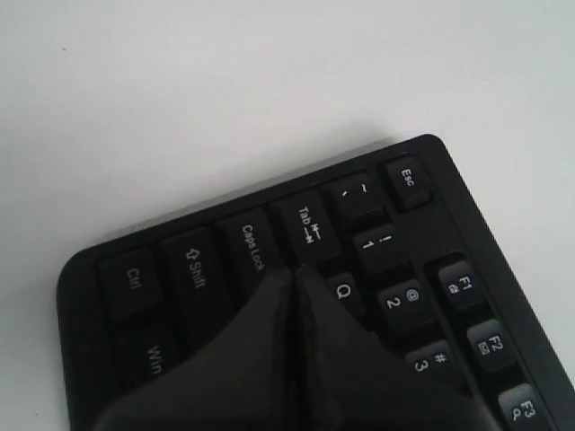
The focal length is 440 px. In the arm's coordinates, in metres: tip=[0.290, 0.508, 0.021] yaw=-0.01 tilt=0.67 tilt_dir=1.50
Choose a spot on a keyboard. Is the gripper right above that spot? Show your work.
Keyboard: pixel (386, 220)
Where the gripper would land: (284, 325)
Offset right in the image ≈ 0.033 m
Offset up in the image ≈ 0.033 m
Image right, in the arm's axes = (cos(yaw), sin(yaw)) = (cos(-0.01), sin(-0.01)) = (1.000, -0.010)
Image up, in the arm's axes = (-sin(yaw), cos(yaw)) = (0.010, 1.000)
Move = offset right × image right + offset up × image up = 0.033 × (1.000, -0.010) + 0.033 × (0.010, 1.000) = (0.033, 0.033) m
Goal = tip + move = (0.290, 0.508) + (0.033, 0.033) = (0.323, 0.541) m
Distance to move = √(0.033² + 0.033²) = 0.047 m
Lined up (within 0.02 m)? 0.047 ≥ 0.02, so no
